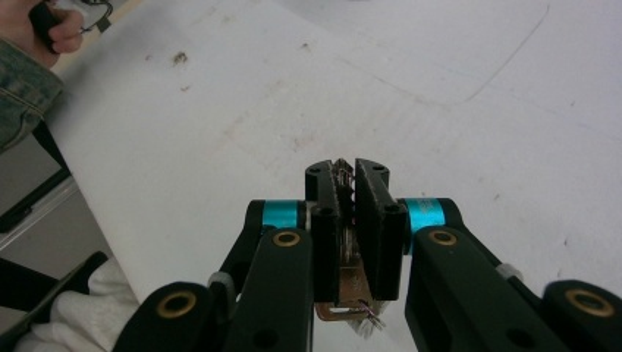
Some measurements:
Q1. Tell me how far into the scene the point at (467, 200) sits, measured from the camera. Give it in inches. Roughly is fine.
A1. 8 inches

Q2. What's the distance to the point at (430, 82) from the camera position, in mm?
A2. 256 millimeters

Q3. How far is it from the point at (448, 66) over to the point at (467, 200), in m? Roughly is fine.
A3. 0.12 meters

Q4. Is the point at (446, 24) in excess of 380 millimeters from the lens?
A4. no

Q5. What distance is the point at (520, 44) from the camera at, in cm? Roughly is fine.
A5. 25 centimeters

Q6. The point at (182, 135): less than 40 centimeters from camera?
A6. yes

